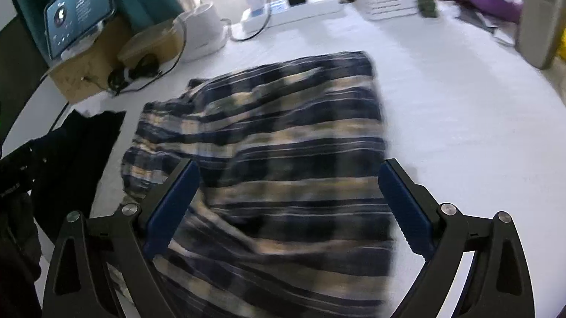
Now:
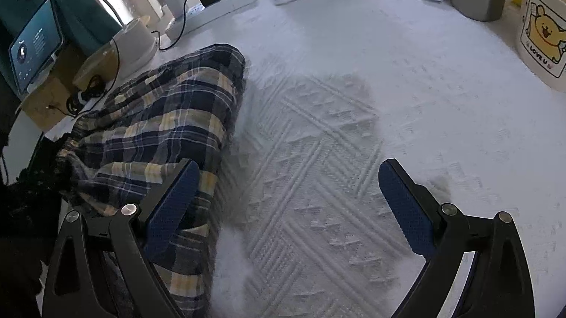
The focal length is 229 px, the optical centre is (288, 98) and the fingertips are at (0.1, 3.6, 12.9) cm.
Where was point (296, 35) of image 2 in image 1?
[402, 55]
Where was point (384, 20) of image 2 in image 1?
[471, 55]
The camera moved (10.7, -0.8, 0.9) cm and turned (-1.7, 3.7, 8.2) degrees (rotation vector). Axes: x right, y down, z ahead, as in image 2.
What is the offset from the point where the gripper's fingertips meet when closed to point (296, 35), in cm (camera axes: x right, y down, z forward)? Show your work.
In image 1: (402, 55)
Lens distortion: too large to triangulate
Estimated depth ≈ 25.8 cm
Right of the camera ≈ 0.9 cm
Down from the camera ≈ -7.3 cm
Offset = (right, down, depth) − fingertips = (0.9, -7.3, 25.8) − (0.1, 3.6, 12.9) = (0.8, -10.9, 12.9) cm
If I closed now, would that point be between the fingertips? no
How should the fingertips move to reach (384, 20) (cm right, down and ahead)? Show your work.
In image 1: (471, 55)
Lens distortion: too large to triangulate
Estimated depth ≈ 22.4 cm
Right of the camera ≈ 10.5 cm
Down from the camera ≈ -8.6 cm
Offset = (right, down, depth) − fingertips = (10.5, -8.6, 22.4) − (0.1, 3.6, 12.9) = (10.4, -12.2, 9.5) cm
If I closed now, would that point be between the fingertips? no
